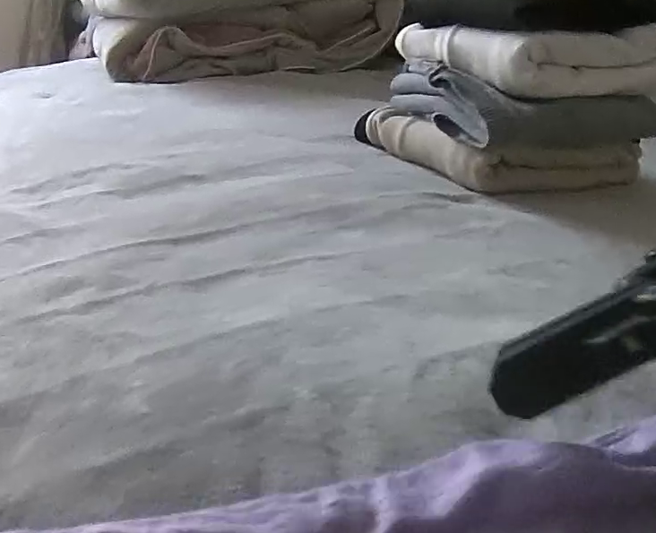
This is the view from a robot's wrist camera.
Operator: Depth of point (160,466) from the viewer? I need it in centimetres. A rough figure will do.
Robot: 18
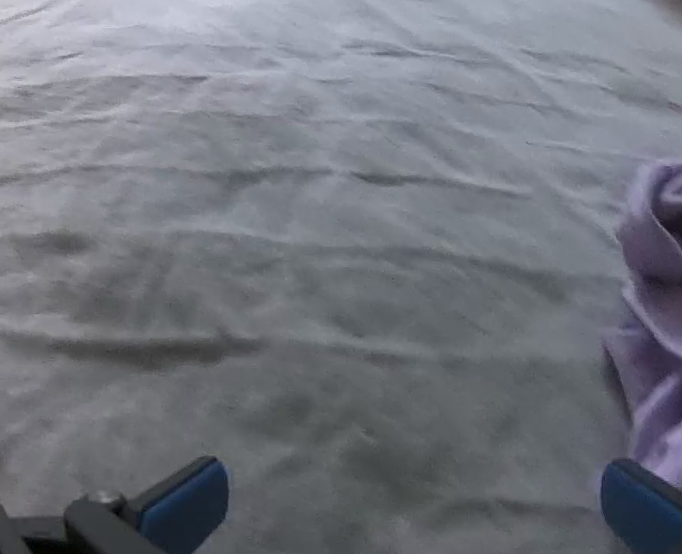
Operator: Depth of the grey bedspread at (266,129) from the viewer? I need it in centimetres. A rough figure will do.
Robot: 32
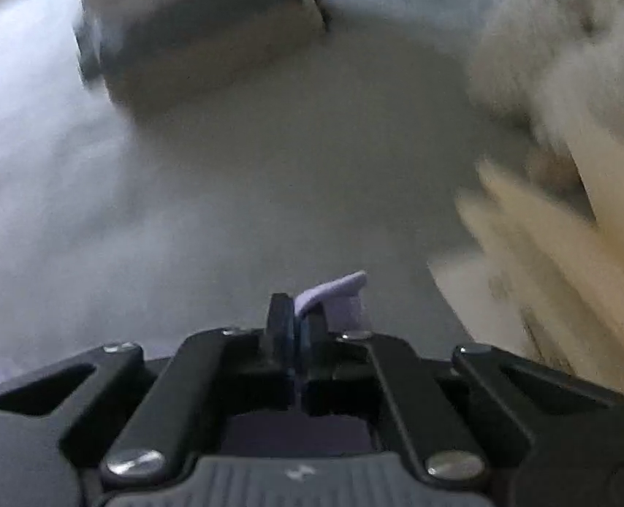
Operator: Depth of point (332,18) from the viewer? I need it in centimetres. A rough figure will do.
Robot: 29
